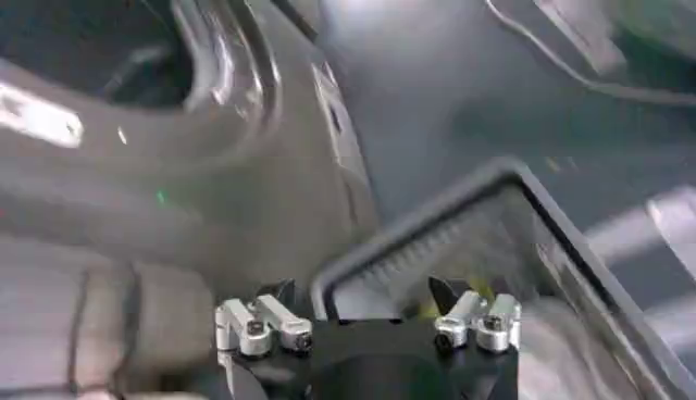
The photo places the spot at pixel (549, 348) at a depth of 413 millimeters.
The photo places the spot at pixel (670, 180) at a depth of 500 millimeters.
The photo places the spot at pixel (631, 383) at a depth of 377 millimeters.
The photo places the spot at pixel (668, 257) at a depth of 473 millimeters.
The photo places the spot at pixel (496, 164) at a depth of 394 millimeters.
